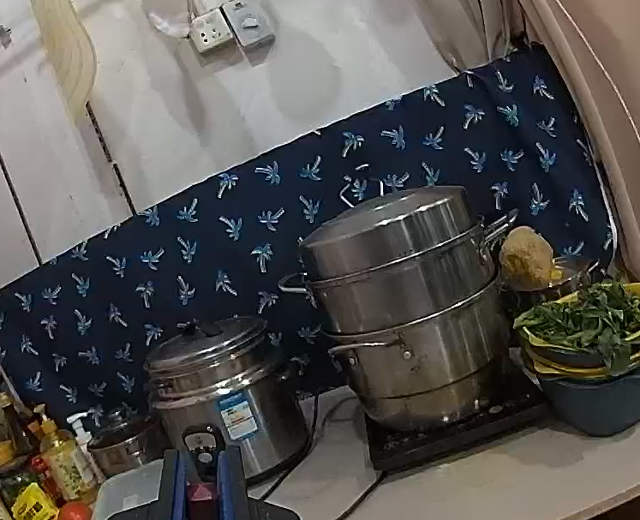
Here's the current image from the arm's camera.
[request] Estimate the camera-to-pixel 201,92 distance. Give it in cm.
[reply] 116.1 cm
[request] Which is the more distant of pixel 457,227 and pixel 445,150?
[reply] pixel 445,150
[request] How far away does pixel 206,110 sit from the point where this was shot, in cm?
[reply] 116.4 cm
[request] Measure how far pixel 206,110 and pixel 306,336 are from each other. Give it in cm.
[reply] 55.4 cm
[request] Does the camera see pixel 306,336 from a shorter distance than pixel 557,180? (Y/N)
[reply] N
